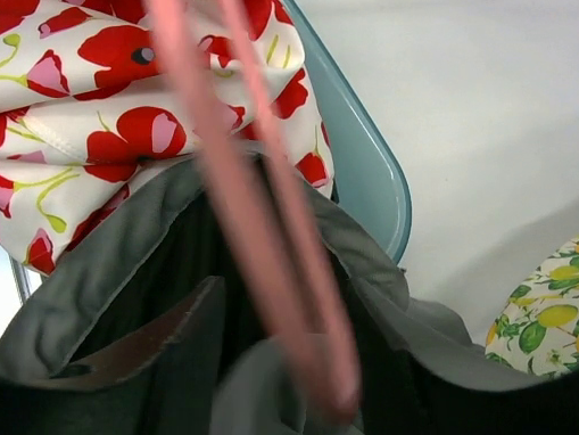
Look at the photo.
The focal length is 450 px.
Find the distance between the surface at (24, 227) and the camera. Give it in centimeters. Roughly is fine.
25 centimeters
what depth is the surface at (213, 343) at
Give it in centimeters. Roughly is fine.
13 centimeters
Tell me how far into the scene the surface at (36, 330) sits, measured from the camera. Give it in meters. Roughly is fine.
0.23 meters
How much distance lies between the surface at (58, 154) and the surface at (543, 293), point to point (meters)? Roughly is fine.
0.32 meters
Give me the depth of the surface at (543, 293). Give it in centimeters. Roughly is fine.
31 centimeters
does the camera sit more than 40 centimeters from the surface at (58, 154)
no
